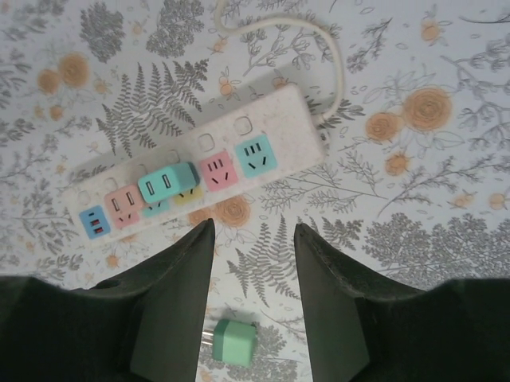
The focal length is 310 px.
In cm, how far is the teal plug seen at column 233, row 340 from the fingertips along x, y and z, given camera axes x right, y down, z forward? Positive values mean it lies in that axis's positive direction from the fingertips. (-2.5, 15.0, 20.0)
